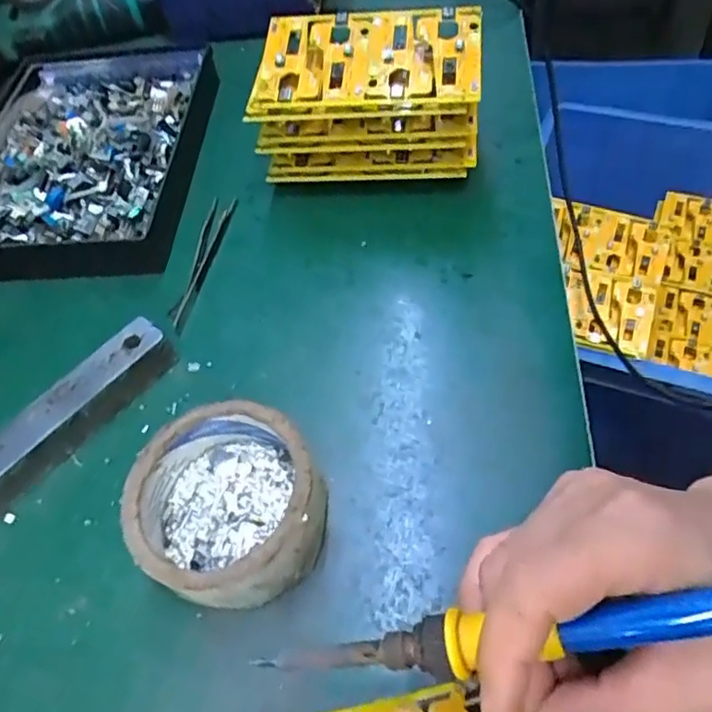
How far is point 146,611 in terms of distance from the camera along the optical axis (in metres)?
0.307

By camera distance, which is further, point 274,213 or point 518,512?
point 274,213

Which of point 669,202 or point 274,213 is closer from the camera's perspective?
point 274,213

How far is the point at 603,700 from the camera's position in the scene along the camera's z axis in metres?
0.217

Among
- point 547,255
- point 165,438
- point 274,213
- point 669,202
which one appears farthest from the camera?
point 669,202

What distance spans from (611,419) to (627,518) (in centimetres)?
61.8

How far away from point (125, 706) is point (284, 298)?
225 millimetres

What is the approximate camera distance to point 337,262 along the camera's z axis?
16.03 inches

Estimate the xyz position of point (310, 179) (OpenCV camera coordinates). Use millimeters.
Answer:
(-32, -125, 429)

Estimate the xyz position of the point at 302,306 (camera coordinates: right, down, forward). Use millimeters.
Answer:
(-34, -32, 393)

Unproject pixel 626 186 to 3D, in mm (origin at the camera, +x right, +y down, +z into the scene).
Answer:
(377, -236, 835)

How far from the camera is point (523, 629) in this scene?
0.660 feet

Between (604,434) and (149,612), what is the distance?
2.112ft

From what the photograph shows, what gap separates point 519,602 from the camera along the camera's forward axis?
202 mm

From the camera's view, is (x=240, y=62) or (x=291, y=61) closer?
(x=291, y=61)

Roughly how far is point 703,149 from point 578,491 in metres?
0.753

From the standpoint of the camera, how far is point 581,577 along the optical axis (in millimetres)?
205

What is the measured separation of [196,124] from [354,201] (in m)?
0.154

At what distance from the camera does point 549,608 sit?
0.202 metres

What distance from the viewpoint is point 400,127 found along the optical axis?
0.393 meters

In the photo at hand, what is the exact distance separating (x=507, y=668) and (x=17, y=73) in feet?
1.978

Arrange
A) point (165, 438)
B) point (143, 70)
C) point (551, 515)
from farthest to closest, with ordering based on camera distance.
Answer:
point (143, 70) > point (165, 438) > point (551, 515)

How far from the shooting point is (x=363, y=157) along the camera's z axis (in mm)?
413
